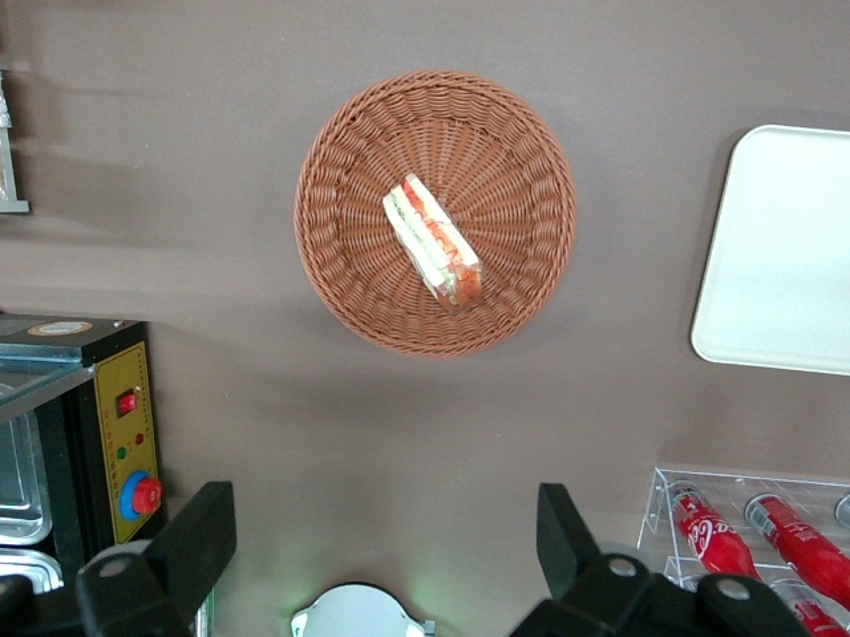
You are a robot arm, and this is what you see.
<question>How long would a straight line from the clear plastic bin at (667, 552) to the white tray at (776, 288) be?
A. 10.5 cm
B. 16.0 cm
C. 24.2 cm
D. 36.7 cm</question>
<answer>D.</answer>
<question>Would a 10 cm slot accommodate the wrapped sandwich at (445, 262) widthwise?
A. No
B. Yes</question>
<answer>B.</answer>
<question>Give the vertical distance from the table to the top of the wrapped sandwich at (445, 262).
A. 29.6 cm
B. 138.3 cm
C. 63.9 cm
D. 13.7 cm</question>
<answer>D.</answer>
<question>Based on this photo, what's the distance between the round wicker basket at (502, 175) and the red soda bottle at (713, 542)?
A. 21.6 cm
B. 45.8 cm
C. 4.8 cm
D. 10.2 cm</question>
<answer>B.</answer>
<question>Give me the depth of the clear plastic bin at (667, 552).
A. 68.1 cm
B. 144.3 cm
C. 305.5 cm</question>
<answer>A.</answer>
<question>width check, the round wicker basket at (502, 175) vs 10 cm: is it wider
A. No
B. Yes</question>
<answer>B.</answer>
